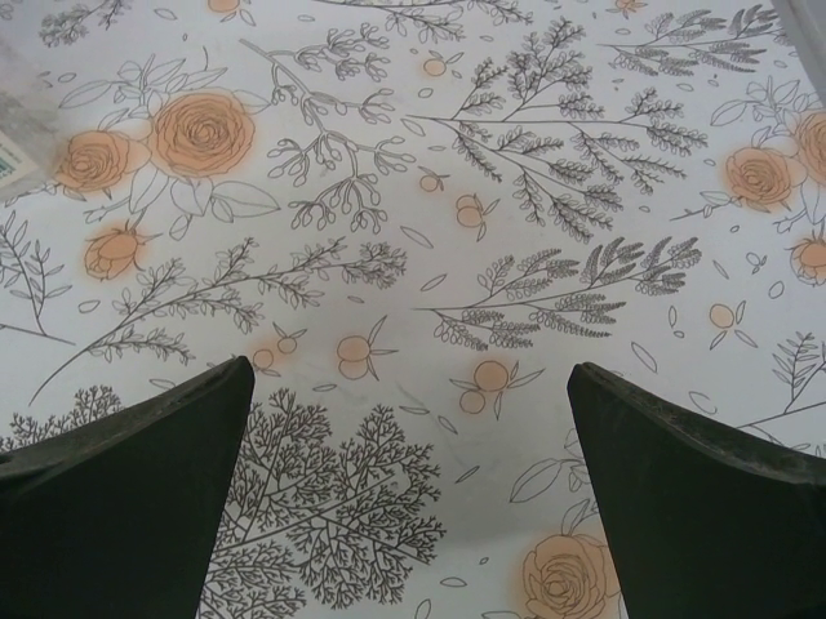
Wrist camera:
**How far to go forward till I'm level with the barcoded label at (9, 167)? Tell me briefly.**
Approximately 6.3 centimetres.

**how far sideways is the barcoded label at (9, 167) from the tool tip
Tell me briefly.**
Around 13.6 centimetres to the left.

